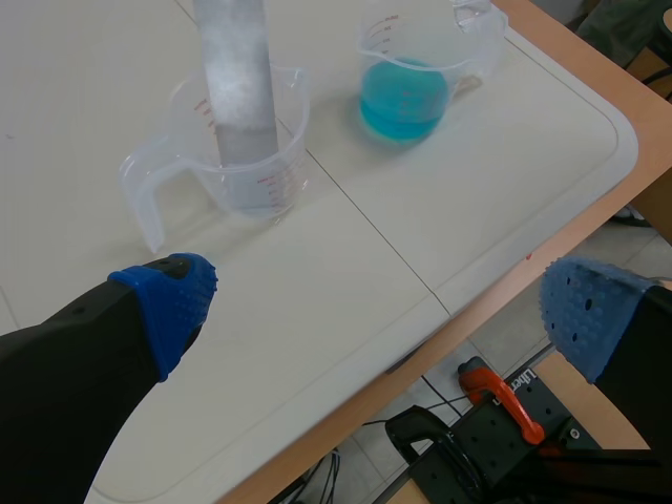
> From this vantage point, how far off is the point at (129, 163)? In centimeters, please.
approximately 25.9 centimeters
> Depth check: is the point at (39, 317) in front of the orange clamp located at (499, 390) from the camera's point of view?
yes
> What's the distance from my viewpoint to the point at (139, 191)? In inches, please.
approximately 10.5 inches
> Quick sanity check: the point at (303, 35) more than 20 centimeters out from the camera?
yes
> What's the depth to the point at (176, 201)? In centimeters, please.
approximately 33.9 centimeters
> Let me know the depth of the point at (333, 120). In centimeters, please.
approximately 38.0 centimeters
